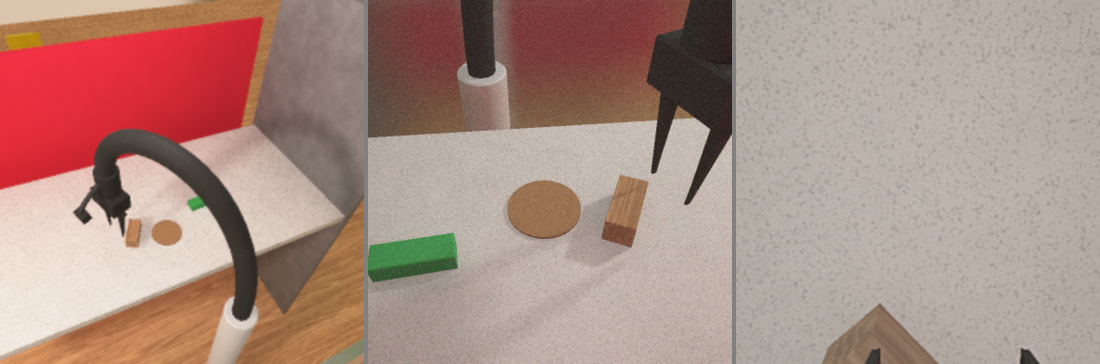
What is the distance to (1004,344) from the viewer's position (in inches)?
8.85

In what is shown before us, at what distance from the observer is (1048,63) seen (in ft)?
0.684

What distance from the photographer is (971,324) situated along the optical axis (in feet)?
0.733

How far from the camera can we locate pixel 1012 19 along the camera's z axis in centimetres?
20.6

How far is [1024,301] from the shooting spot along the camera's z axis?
0.729 feet
